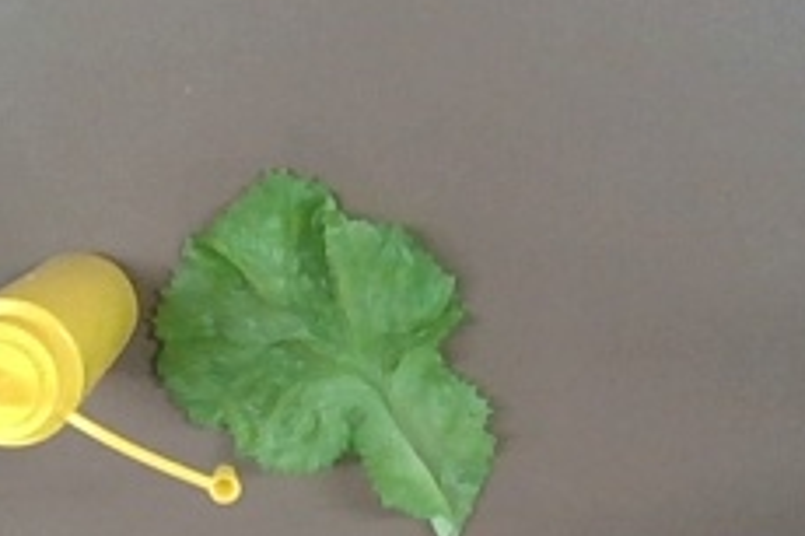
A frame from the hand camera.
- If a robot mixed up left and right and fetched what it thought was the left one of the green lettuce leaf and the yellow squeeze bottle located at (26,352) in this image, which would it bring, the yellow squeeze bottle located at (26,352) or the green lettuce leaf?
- the green lettuce leaf
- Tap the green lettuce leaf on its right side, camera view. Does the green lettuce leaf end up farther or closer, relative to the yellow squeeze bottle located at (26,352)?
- closer
